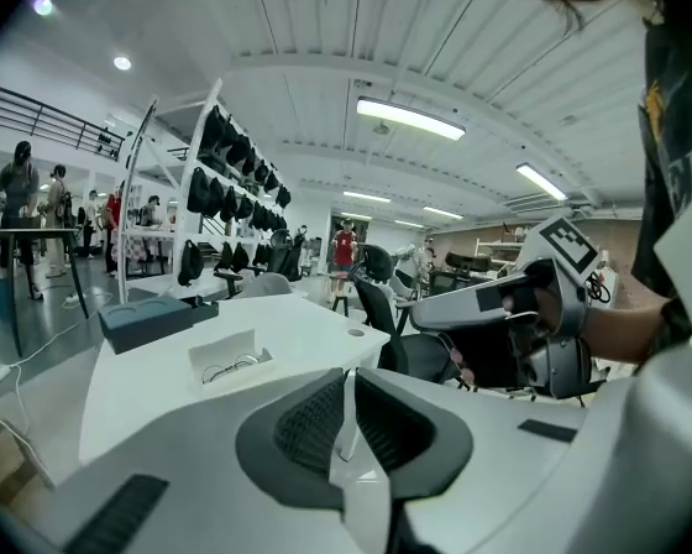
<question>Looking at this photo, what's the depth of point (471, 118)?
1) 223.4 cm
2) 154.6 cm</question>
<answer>2</answer>
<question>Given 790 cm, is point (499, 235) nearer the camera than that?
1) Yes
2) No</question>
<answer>1</answer>
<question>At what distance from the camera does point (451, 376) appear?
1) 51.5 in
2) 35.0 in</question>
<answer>2</answer>
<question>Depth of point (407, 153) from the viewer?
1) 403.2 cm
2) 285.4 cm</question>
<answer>2</answer>
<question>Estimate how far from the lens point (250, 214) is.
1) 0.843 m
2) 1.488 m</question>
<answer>2</answer>
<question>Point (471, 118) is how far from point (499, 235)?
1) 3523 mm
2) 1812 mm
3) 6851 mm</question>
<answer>1</answer>
